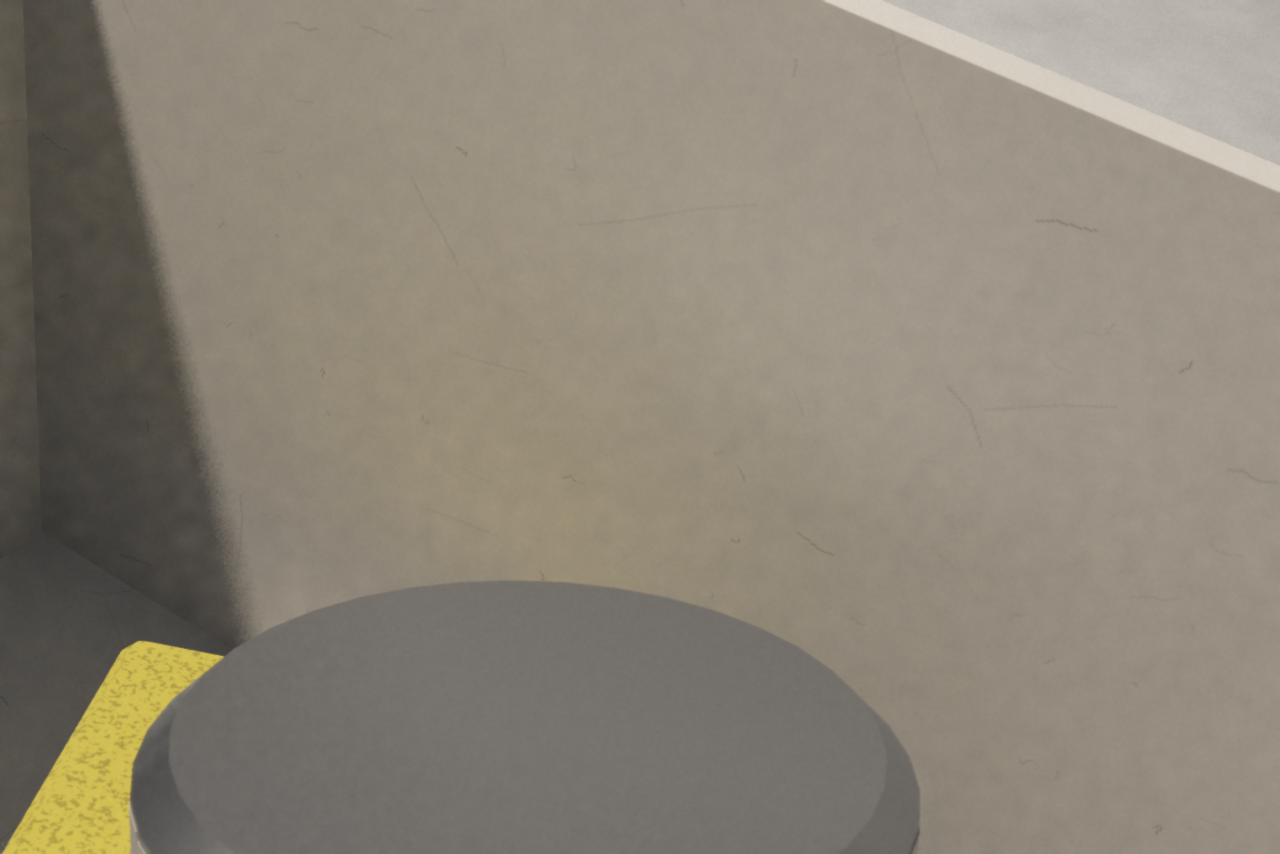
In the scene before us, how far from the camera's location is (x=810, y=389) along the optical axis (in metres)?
0.259

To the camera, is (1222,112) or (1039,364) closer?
(1039,364)

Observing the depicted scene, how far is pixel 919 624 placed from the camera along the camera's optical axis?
0.268 meters

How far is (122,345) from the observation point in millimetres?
335

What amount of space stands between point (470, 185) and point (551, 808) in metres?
0.109

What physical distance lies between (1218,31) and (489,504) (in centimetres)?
44.6

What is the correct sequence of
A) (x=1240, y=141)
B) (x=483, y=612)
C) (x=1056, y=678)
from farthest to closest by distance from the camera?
(x=1240, y=141) → (x=1056, y=678) → (x=483, y=612)

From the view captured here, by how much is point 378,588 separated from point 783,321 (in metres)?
0.105

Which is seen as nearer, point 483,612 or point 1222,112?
point 483,612

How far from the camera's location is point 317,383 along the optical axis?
312 mm

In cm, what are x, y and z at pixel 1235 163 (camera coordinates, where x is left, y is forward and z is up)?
(-6.6, 21.5, 2.9)

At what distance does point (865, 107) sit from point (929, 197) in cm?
1.3

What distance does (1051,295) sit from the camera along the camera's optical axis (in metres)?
0.233

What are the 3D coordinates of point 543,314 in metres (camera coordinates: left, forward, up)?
(0.014, 0.279, 0.016)

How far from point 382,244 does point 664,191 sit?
0.053m

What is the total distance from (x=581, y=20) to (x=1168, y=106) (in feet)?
1.320

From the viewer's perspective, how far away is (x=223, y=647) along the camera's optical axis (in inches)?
14.21

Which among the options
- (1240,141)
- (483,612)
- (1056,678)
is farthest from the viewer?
(1240,141)

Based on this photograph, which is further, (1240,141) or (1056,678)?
(1240,141)

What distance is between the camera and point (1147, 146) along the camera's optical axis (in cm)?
21.7

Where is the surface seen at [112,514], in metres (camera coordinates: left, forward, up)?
(0.098, 0.361, -0.016)

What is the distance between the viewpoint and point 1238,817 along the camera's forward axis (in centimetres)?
25.4

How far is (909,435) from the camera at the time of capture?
0.833ft
